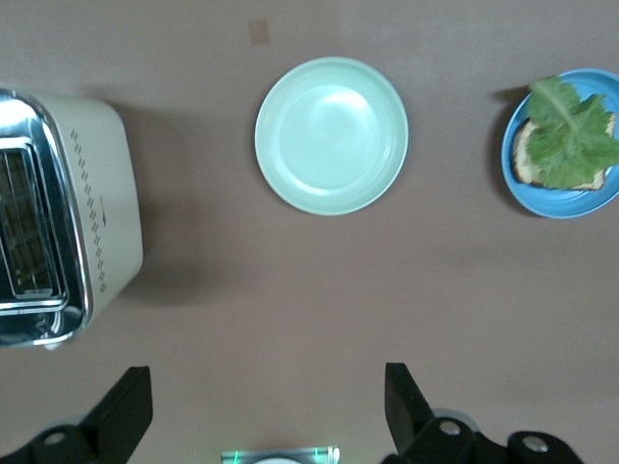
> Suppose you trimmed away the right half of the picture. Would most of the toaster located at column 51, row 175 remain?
yes
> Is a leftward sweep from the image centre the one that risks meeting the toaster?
yes
